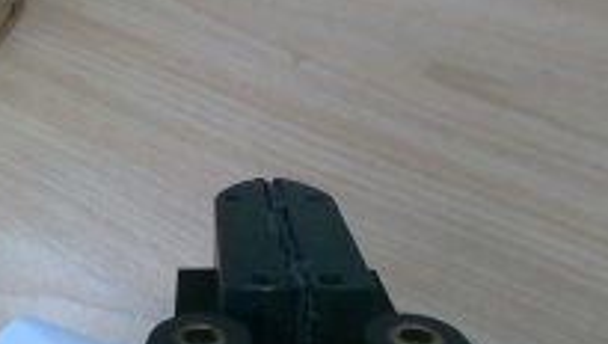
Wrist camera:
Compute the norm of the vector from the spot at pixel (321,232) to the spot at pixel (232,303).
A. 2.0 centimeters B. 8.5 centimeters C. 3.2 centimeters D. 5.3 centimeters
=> A
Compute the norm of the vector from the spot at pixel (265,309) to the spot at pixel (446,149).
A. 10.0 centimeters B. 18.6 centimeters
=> A
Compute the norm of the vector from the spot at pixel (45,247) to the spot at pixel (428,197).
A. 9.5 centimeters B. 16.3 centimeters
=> A
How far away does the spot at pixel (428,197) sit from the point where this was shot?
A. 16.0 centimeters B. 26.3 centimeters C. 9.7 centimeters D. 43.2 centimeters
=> A
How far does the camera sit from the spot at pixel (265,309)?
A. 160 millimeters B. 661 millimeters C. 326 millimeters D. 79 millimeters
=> D
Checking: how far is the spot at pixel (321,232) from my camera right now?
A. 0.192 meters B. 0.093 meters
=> B
